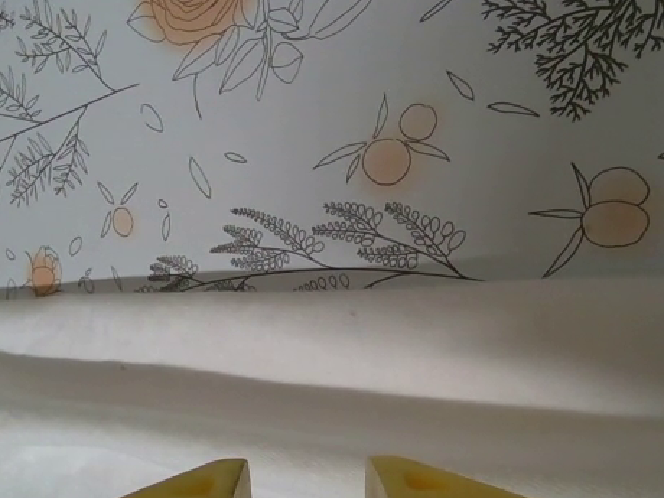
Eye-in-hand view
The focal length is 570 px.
What's the distance from my viewpoint to the surface at (149,332)?
Options: 4cm | 17cm | 8cm
17cm
What's the distance from my viewpoint to the surface at (581,485)?
Options: 62cm | 35cm | 11cm | 20cm
11cm
What's the distance from my viewpoint to the surface at (520,234)?
Options: 23cm | 47cm | 12cm | 6cm
12cm
What's the distance from my viewpoint to the surface at (58,81)?
Options: 18cm | 8cm | 39cm
18cm
What's the distance from my viewpoint to the surface at (456,211)?
Options: 6cm | 12cm | 3cm
12cm
What's the distance from my viewpoint to the surface at (184,331)?
Options: 36cm | 79cm | 16cm
16cm
